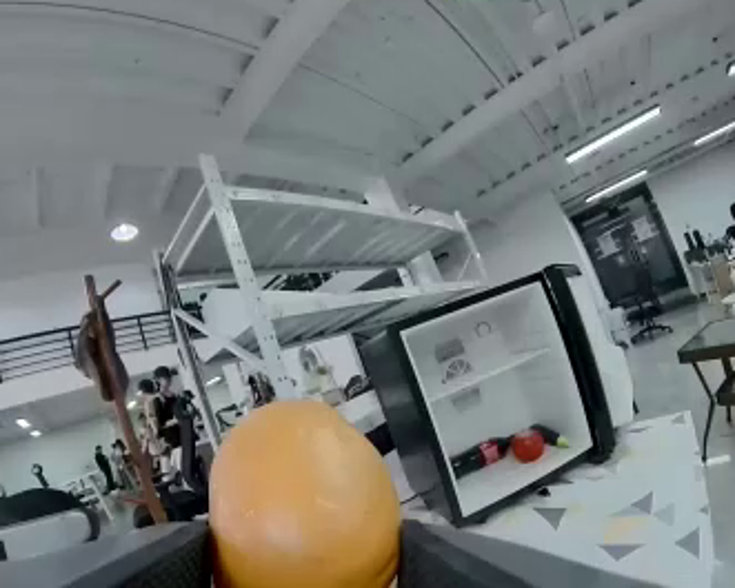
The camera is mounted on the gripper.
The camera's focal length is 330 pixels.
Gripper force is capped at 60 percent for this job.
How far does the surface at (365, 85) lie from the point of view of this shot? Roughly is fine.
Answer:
approx. 2.2 metres
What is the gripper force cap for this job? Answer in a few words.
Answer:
60 percent
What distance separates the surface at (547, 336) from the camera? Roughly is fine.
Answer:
approx. 0.8 metres
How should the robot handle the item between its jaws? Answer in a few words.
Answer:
Grip gently to avoid bruising it.
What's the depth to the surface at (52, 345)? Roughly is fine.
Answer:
approx. 4.3 metres
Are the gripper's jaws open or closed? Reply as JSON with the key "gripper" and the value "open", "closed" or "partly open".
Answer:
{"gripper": "partly open"}
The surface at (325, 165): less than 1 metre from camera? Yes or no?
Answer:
no
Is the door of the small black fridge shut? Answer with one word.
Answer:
No
